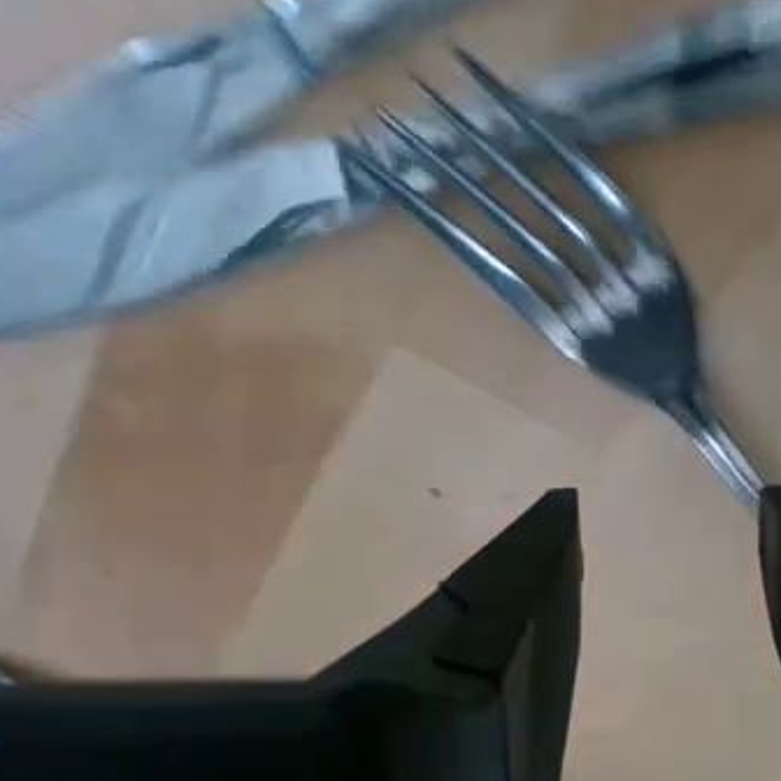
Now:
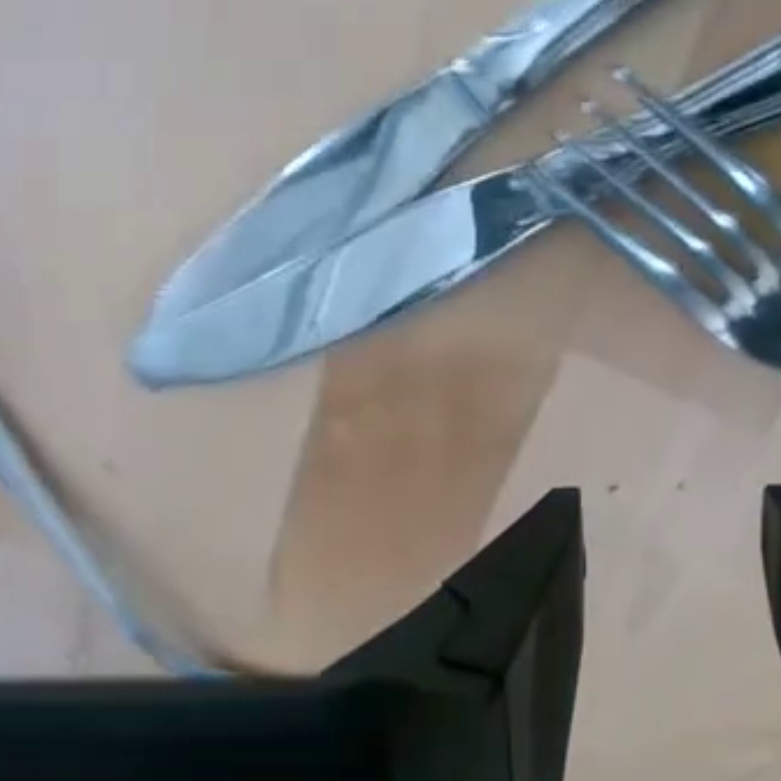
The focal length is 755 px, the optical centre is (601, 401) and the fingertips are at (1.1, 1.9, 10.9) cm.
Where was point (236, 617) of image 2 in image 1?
out of view
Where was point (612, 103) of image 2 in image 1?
[449, 84]
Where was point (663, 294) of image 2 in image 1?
[500, 295]
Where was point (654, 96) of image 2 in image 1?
[498, 84]
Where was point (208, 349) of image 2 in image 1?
out of view
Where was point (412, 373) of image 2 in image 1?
[211, 351]
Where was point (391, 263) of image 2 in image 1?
[220, 220]
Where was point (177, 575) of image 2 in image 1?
out of view
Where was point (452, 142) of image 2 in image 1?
[263, 97]
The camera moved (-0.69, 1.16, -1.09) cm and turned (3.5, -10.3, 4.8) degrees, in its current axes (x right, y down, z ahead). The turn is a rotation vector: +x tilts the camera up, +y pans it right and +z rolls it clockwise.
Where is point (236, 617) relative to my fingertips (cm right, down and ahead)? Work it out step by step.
Same point in image 1: out of view, so can't triangulate
Depth by eye ≈ 20.9 cm
Right of the camera = (x - centre x) * depth / focal length = (236 - 601) * 20.9 / 755 = -10.1 cm
Down from the camera = (y - centre y) * depth / focal length = (617 - 401) * 20.9 / 755 = 6.0 cm
Offset = (right, down, depth) - fingertips = (-10.1, 6.0, 20.9) - (1.1, 1.9, 10.9) = (-11.2, 4.1, 10.0) cm
Between the fingers? no
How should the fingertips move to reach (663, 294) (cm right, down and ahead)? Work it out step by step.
Same point in image 1: (500, 295)
Lens distortion: small
With the camera's turn undone = (500, 295) rotated by (-3.5, 10.3, -4.8) degrees = (630, 345)
Disparity in y = 345 - 294 = 51 px
Pixels from centre = 345 - 401 = -56 px
Depth = (focal length * move down - pixels from centre * move ahead) / disparity = (755 * 1.16 - (-56) * (-1.09)) / 51 = (875.8 - 61.04) / 51 = 814.76 / 51 = 16.0 cm
Right of the camera = (x - centre x) * depth / focal length = (663 - 601) * 16.0 / 755 = 1.3 cm
Down from the camera = (y - centre y) * depth / focal length = (294 - 401) * 16.0 / 755 = -2.3 cm
Offset = (right, down, depth) - fingertips = (1.3, -2.3, 16.0) - (1.1, 1.9, 10.9) = (0.2, -4.2, 5.1) cm
Between the fingers? no
